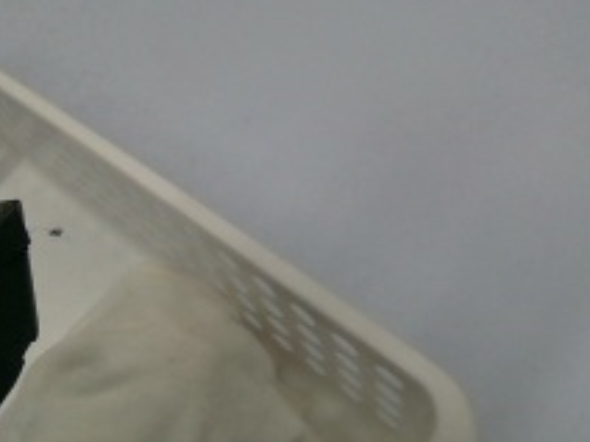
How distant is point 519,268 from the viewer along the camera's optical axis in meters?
0.220

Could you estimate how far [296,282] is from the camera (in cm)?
15.4

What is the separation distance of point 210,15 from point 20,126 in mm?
124

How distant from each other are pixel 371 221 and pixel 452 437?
4.59 inches

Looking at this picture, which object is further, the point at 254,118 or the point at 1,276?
the point at 254,118

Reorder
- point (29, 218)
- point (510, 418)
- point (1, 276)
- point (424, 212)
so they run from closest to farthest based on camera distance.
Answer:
point (1, 276) < point (510, 418) < point (424, 212) < point (29, 218)

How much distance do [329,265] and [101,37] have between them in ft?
0.601

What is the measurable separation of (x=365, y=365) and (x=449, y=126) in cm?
12.9

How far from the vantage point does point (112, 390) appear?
0.155 meters

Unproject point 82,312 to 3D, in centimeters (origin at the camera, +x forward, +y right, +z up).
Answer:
(24.2, -8.6, -3.7)

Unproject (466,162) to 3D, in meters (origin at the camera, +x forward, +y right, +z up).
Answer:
(0.243, 0.069, 0.023)

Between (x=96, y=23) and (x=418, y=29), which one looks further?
(x=96, y=23)

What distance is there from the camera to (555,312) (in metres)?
0.210

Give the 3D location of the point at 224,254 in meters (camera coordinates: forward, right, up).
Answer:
(0.172, -0.020, -0.010)

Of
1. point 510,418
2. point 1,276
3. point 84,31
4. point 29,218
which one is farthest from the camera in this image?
point 84,31

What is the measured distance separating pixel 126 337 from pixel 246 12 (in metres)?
0.202

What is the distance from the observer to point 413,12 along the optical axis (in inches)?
11.25

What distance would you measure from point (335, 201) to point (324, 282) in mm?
35

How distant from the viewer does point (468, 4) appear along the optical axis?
0.283 m

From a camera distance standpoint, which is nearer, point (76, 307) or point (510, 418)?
point (510, 418)

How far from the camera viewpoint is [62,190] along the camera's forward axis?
0.268 metres

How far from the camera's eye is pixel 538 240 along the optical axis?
0.733 feet

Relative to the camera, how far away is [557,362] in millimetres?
202
